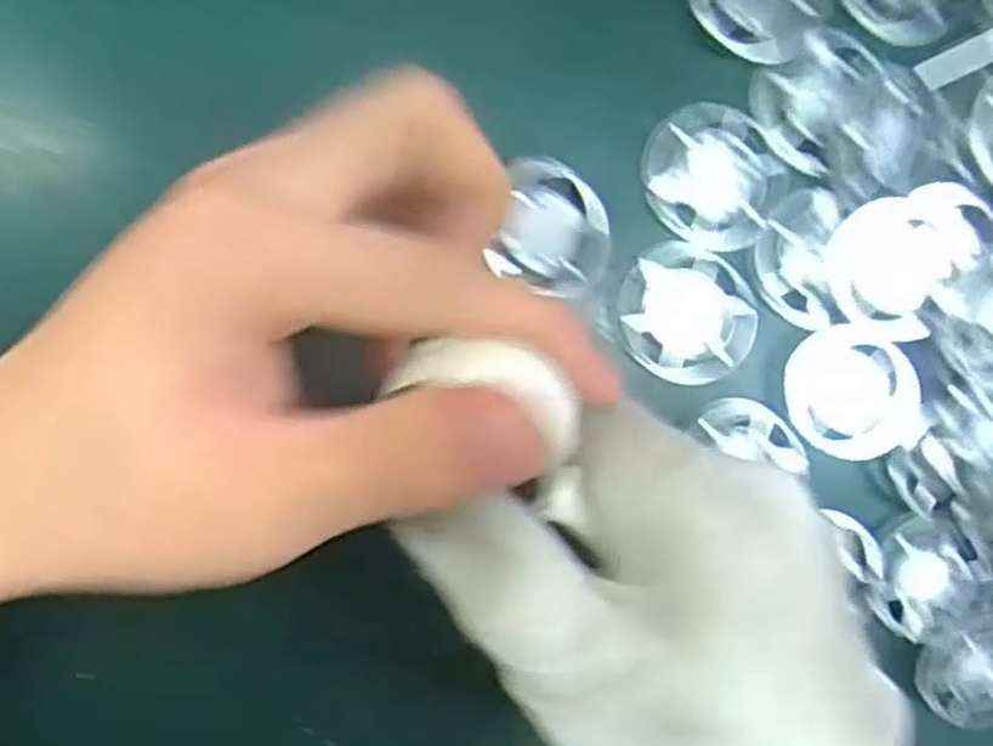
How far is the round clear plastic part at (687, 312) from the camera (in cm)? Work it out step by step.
Opposite edges: (683, 242), (683, 386)
True span ≈ 4.4 cm
Span in the image = 386 - 242 = 144 px
Focal length ≈ 930 px
Depth = focal length * true span / span in the image = 930 * 4.4 / 144 = 28.4 cm
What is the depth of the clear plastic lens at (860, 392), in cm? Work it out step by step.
Opposite edges: (783, 392), (921, 392)
True span ≈ 4.2 cm
Span in the image = 921 - 783 = 138 px
Depth = focal length * true span / span in the image = 930 * 4.2 / 138 = 28.3 cm
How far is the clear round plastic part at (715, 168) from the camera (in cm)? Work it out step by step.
Opposite edges: (639, 175), (788, 176)
True span ≈ 4.4 cm
Span in the image = sqrt((788 - 639)^2 + (176 - 175)^2) = 149 px
Depth = focal length * true span / span in the image = 930 * 4.4 / 149 = 27.5 cm
